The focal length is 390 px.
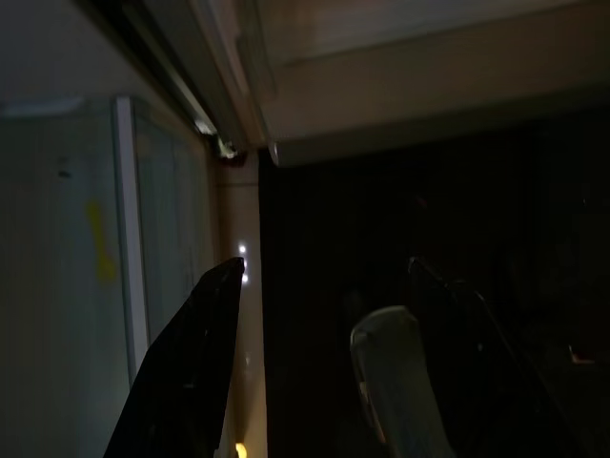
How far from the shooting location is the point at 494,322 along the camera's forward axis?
0.077 meters

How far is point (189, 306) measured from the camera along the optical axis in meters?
0.083

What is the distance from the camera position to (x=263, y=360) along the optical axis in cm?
72.6

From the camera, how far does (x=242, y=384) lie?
726 mm

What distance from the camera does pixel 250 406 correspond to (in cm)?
72.9
